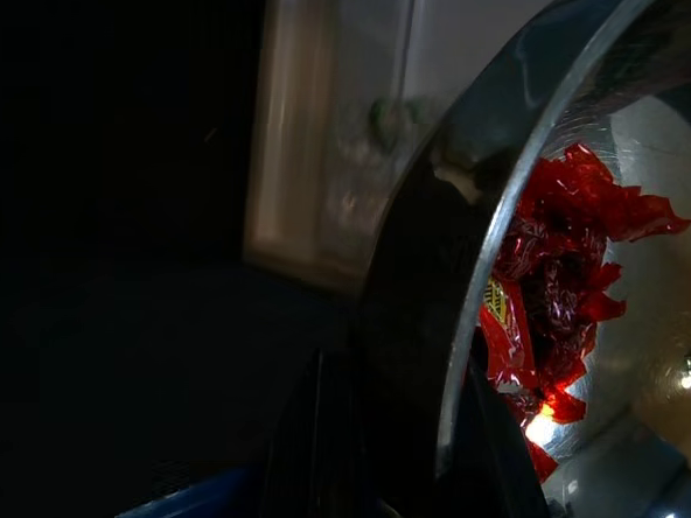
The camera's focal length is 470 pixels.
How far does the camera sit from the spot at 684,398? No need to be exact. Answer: 18 cm
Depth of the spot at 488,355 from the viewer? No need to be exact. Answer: 13 cm
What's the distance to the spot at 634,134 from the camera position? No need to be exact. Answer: 14 cm
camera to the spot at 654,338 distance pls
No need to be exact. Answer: 17 cm
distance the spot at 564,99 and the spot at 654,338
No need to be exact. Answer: 15 cm
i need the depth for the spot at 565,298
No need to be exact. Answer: 14 cm
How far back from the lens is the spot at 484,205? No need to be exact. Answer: 6 cm
